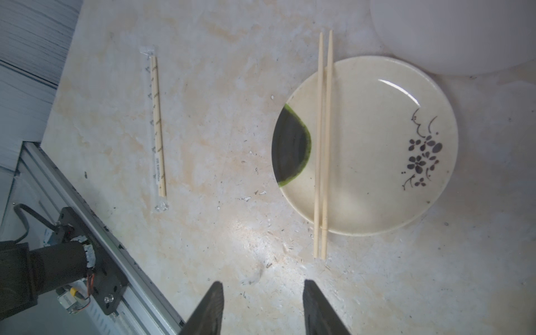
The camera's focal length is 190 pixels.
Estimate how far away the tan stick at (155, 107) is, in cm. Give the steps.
Real size ≈ 19.5 cm
Edges: (152, 56), (161, 196)
Size in the image = √((161 − 152)² + (196 − 56)²) = 140 px
Depth = focal length × real size / size in the image = 190 × 19.5 / 140 = 26.5 cm
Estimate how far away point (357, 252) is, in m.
0.184
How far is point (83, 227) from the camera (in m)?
0.326
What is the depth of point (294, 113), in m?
0.197
